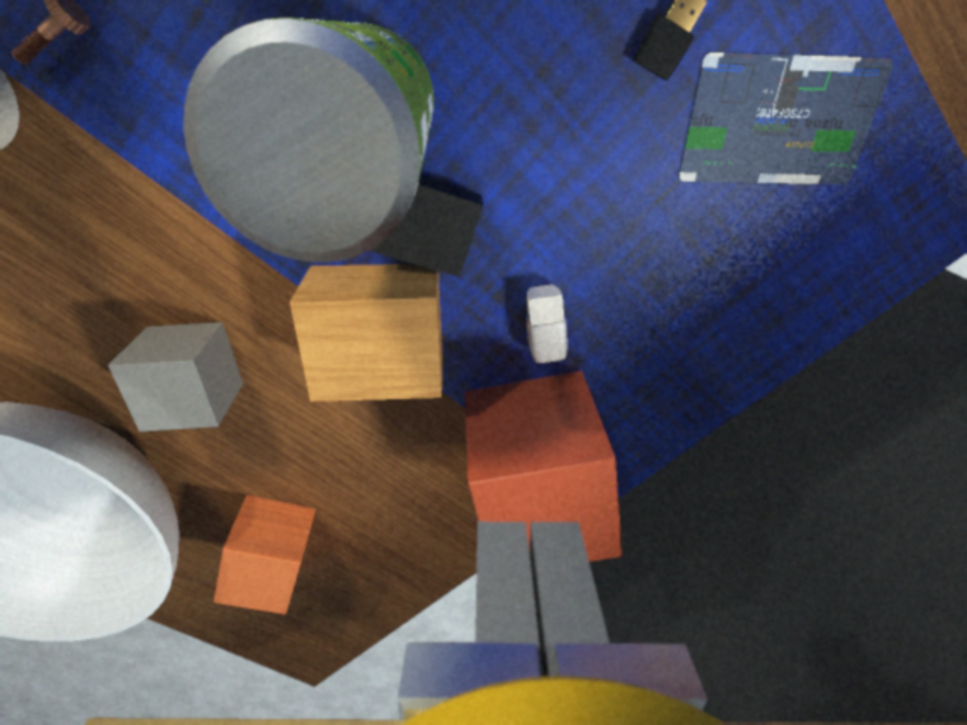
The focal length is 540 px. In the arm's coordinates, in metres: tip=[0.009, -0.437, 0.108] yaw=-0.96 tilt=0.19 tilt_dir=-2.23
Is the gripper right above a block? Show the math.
Block: at (435, 227)
Spot straight below the gripper: (485, 268)
Offset right in the image ~ -0.024 m
Offset up in the image ~ 0.027 m
Image right, in the arm's axes = (cos(yaw), sin(yaw)) = (cos(-0.96), sin(-0.96)) = (0.574, -0.819)
Image up, in the arm's axes = (-sin(yaw), cos(yaw)) = (0.819, 0.574)
Move = offset right * image right + offset up * image up = -0.024 * (0.574, -0.819) + 0.027 * (0.819, 0.574) = (0.008, 0.035) m
New position = tip + move = (0.009, -0.437) + (0.008, 0.035) = (0.017, -0.402) m
Length of the move = sqrt(0.008**2 + 0.035**2) = 0.036 m
Lined up (within 0.02 m)? 0.036 >= 0.02, so no
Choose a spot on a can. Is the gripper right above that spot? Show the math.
Can: at (310, 133)
Spot straight below the gripper: (485, 268)
Offset right in the image ~ -0.047 m
Offset up in the image ~ 0.085 m
Image right, in the arm's axes = (cos(yaw), sin(yaw)) = (cos(-0.96), sin(-0.96)) = (0.574, -0.819)
Image up, in the arm's axes = (-sin(yaw), cos(yaw)) = (0.819, 0.574)
Move = offset right * image right + offset up * image up = -0.047 * (0.574, -0.819) + 0.085 * (0.819, 0.574) = (0.043, 0.087) m
New position = tip + move = (0.009, -0.437) + (0.043, 0.087) = (0.052, -0.350) m
Length of the move = sqrt(0.043**2 + 0.087**2) = 0.097 m
Lined up (within 0.02 m)? 0.097 >= 0.02, so no
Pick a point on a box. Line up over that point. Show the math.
Box: at (543, 458)
Spot straight below the gripper: (485, 268)
Offset right in the image ~ 0.025 m
Offset up in the image ~ -0.070 m
Image right, in the arm's axes = (cos(yaw), sin(yaw)) = (cos(-0.96), sin(-0.96)) = (0.574, -0.819)
Image up, in the arm's axes = (-sin(yaw), cos(yaw)) = (0.819, 0.574)
Move = offset right * image right + offset up * image up = 0.025 * (0.574, -0.819) + (-0.070) * (0.819, 0.574) = (-0.043, -0.061) m
New position = tip + move = (0.009, -0.437) + (-0.043, -0.061) = (-0.034, -0.498) m
Length of the move = sqrt((-0.043)**2 + (-0.061)**2) = 0.075 m
Lined up before moving (within 0.02 m)? 0.075 >= 0.02, so no
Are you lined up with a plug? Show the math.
Plug: at (546, 323)
Spot straight below the gripper: (485, 268)
Offset right in the image ~ 0.031 m
Offset up in the image ~ -0.025 m
Image right, in the arm's axes = (cos(yaw), sin(yaw)) = (cos(-0.96), sin(-0.96)) = (0.574, -0.819)
Image up, in the arm's axes = (-sin(yaw), cos(yaw)) = (0.819, 0.574)
Move = offset right * image right + offset up * image up = 0.031 * (0.574, -0.819) + (-0.025) * (0.819, 0.574) = (-0.003, -0.040) m
New position = tip + move = (0.009, -0.437) + (-0.003, -0.040) = (0.006, -0.477) m
Length of the move = sqrt((-0.003)**2 + (-0.040)**2) = 0.040 m
Lined up (within 0.02 m)? 0.040 >= 0.02, so no
